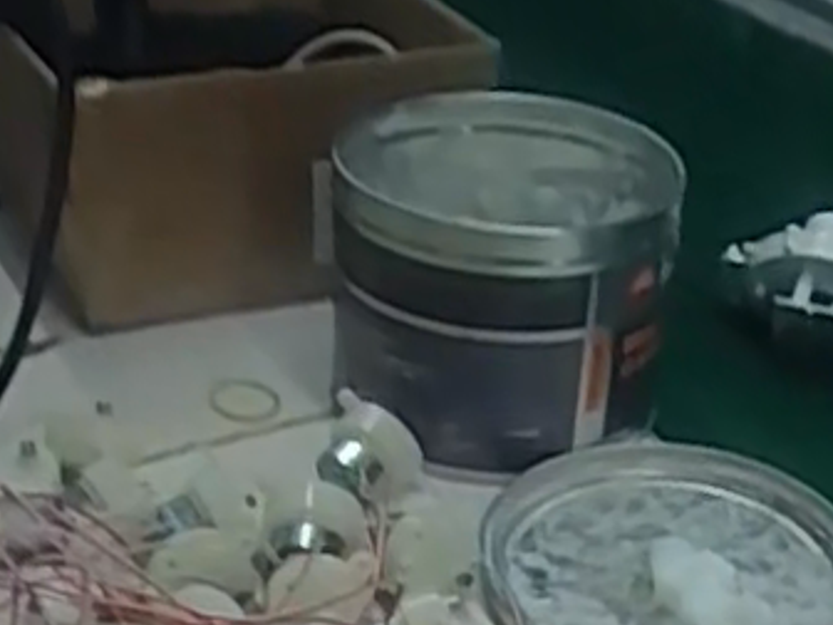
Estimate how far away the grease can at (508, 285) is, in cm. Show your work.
Opposite edges: (508, 90), (508, 475)
True span: about 14.7 cm
Apparent span = 475 - 90 = 385 px
Focal length: about 1490 px
Distance from the camera = focal length * true span / apparent span = 1490 * 14.7 / 385 = 56.9 cm
